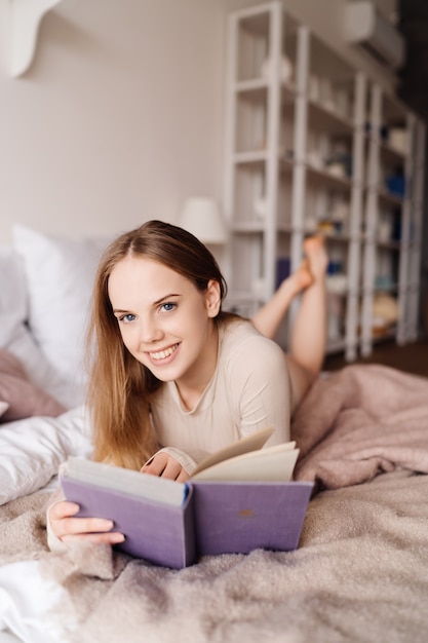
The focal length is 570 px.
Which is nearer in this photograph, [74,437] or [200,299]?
[200,299]

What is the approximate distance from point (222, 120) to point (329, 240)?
156cm

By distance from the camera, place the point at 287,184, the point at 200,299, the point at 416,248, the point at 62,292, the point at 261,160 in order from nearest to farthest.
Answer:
1. the point at 200,299
2. the point at 62,292
3. the point at 261,160
4. the point at 287,184
5. the point at 416,248

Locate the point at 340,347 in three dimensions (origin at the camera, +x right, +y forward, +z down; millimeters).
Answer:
(890, 4020, 184)

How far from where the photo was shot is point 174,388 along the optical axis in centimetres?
111

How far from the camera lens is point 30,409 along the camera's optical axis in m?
1.30

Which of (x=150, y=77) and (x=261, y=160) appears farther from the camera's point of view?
(x=261, y=160)

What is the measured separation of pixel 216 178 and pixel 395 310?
241 cm

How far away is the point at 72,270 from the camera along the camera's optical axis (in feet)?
5.84

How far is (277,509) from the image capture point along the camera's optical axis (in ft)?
2.38

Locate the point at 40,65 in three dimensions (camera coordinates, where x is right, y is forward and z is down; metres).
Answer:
(-0.62, 2.03, -0.91)

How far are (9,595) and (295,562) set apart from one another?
367 millimetres

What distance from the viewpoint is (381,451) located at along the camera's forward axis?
120 centimetres

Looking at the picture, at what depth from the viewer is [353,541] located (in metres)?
0.80

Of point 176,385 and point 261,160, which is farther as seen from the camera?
point 261,160

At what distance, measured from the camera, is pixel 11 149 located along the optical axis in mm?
1935

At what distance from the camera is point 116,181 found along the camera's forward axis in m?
2.43

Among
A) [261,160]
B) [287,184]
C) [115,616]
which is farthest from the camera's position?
[287,184]

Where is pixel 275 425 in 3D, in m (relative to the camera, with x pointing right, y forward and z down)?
(0.11, 1.00, 0.18)

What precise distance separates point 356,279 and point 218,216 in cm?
180

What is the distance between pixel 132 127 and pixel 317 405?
1.60 metres

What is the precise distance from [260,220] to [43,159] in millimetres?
1576

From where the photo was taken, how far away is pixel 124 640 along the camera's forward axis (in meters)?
0.62
